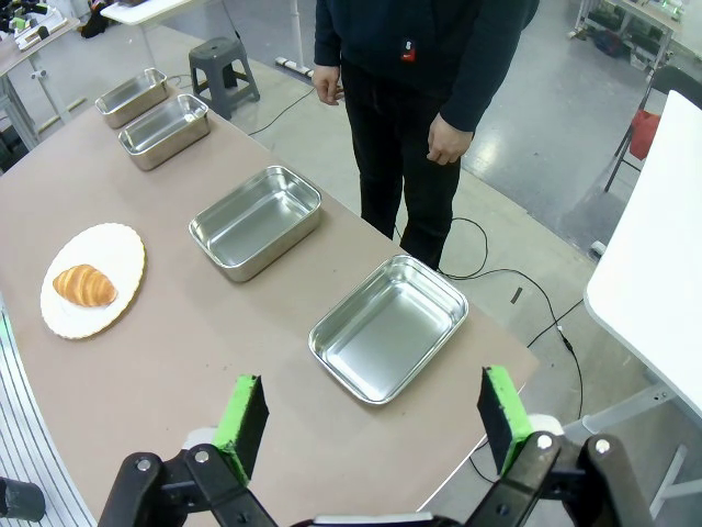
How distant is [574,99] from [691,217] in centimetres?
219.6

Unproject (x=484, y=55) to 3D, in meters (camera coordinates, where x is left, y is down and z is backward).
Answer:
(-0.235, -0.383, -0.607)

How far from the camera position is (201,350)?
1.673 feet

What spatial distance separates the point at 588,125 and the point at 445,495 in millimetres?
2343

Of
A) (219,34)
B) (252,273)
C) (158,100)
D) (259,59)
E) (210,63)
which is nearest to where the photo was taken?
(252,273)

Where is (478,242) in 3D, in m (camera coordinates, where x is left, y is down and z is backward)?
(-0.558, -0.128, -1.682)

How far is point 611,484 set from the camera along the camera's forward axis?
0.221 ft

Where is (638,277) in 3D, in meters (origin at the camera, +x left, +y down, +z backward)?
(-0.496, 0.010, -0.561)

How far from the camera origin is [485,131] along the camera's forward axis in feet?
6.930

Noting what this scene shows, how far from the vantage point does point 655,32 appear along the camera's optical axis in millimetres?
2855

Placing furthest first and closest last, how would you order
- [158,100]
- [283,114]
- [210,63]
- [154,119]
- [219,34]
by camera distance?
1. [219,34]
2. [283,114]
3. [210,63]
4. [158,100]
5. [154,119]

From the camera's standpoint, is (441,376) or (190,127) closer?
(441,376)

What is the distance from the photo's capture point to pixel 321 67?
0.912 meters

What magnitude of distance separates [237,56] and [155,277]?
187.9 cm

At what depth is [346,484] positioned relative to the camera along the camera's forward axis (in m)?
0.418

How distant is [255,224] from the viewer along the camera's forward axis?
621 mm

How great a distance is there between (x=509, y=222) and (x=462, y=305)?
142.4 centimetres

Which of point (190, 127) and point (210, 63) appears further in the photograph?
point (210, 63)

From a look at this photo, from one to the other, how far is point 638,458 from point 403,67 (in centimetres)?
154.2

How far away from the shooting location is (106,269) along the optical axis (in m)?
0.580

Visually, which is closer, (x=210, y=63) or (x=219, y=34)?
(x=210, y=63)

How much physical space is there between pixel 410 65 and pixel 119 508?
2.625 ft

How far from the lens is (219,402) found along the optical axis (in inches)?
18.58
